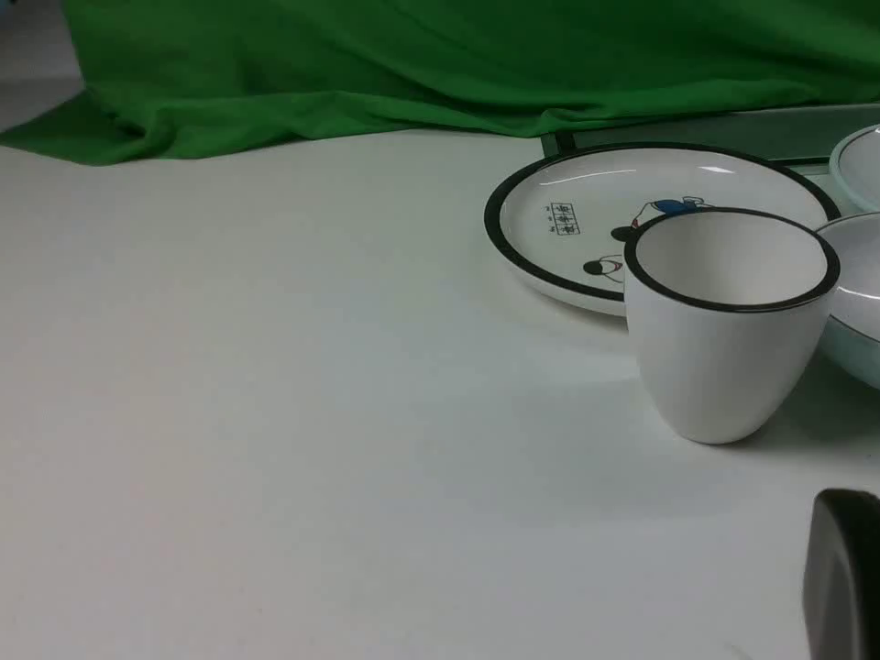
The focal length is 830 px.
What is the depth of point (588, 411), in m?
0.342
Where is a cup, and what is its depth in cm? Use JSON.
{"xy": [732, 276], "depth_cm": 33.2}
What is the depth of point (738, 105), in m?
0.608
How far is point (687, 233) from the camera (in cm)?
32.6
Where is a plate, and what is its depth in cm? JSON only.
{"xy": [574, 203], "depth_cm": 47.3}
